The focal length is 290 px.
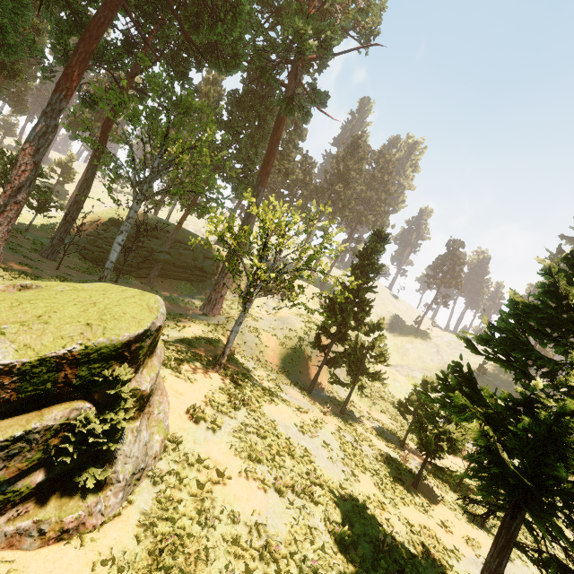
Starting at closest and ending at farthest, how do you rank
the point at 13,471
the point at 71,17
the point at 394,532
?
the point at 13,471
the point at 394,532
the point at 71,17

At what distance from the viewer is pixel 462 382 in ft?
34.4

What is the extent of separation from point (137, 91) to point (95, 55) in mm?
7483

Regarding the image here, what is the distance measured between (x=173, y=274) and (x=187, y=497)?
1219 inches

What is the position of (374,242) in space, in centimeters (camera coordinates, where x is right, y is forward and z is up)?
(776, 2548, 394)

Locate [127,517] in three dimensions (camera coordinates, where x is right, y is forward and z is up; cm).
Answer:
(-400, 722, -579)

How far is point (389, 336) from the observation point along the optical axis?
2628 inches

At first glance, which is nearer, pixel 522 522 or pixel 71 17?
pixel 522 522

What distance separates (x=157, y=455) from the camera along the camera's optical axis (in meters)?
8.83

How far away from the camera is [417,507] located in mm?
15086

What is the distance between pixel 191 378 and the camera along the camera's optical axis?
13.1 meters

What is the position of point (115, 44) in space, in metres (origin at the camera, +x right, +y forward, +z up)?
(-16.34, 27.31, 23.09)

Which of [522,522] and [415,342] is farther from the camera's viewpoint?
[415,342]

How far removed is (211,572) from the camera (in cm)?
705

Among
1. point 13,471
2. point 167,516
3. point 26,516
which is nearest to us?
point 13,471

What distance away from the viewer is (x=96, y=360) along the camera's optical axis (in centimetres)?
612

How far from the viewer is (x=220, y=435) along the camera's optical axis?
35.3 ft

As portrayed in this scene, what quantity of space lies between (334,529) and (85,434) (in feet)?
29.2

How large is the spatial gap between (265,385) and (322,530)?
1099cm

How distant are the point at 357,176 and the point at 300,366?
38.8 metres

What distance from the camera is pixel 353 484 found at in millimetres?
13609

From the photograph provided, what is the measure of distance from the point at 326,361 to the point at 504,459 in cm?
2116

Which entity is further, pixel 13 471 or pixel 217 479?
pixel 217 479
